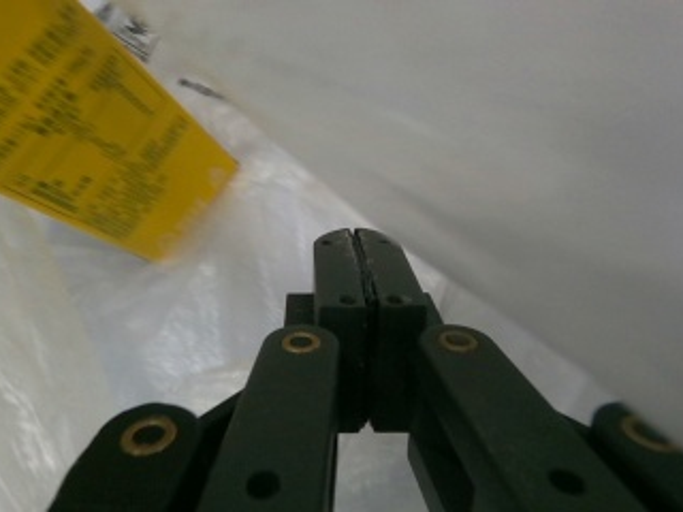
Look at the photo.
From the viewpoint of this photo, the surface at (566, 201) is 119 mm away.
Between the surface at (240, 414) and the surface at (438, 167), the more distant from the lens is the surface at (438, 167).
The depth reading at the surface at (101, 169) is 107 mm.
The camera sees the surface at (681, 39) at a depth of 124 mm.
